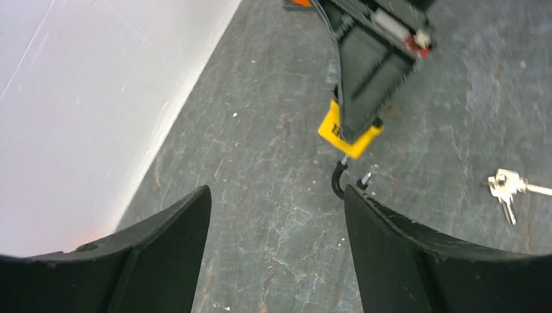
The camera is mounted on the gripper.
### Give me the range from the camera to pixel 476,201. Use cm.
26 cm.

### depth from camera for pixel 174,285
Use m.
0.10 m.

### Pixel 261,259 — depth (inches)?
14 in.

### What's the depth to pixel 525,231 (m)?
0.23 m.

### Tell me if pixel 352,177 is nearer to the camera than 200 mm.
No.

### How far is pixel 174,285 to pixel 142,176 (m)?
0.53 m.

